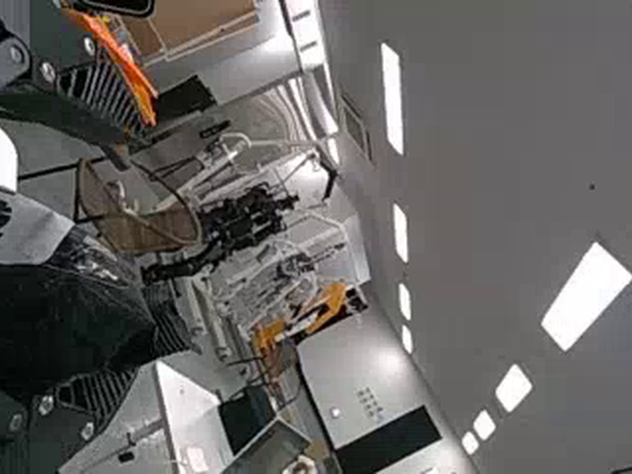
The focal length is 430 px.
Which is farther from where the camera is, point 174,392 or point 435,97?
point 435,97

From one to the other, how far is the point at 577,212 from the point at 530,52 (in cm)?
95.1

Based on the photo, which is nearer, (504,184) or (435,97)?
(504,184)

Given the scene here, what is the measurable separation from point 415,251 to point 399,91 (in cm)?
249.6

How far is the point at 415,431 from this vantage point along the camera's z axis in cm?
827.3

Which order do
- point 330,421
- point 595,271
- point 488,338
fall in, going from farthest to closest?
point 330,421, point 488,338, point 595,271

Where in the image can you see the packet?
(40, 316)

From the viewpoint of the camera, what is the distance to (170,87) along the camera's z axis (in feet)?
17.667

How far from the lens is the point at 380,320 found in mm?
8640

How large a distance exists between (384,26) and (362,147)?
2.298 metres

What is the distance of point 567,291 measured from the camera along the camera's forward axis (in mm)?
2910

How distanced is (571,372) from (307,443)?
10.214 feet

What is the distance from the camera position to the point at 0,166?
667mm

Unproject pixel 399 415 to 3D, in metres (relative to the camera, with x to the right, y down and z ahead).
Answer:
(1.595, 3.423, 8.272)

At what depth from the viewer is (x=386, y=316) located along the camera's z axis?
8.648 meters

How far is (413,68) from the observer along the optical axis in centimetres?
362.0

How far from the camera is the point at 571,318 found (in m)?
3.009

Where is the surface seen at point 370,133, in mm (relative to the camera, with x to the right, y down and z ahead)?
(675, -1305, 5419)
